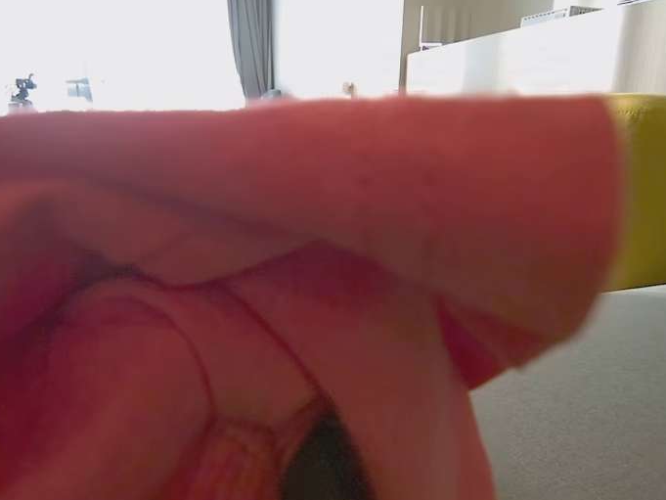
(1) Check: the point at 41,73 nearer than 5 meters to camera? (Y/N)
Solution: Y.
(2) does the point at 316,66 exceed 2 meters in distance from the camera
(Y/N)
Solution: Y.
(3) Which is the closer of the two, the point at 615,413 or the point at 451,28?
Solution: point at 615,413
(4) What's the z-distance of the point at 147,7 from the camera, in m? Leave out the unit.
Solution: 3.64
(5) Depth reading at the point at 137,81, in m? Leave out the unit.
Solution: 3.73
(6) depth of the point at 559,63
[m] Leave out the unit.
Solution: 1.39
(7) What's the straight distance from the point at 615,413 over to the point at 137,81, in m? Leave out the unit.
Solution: 4.01
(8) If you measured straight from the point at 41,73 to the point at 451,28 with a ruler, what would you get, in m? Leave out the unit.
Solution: 3.09
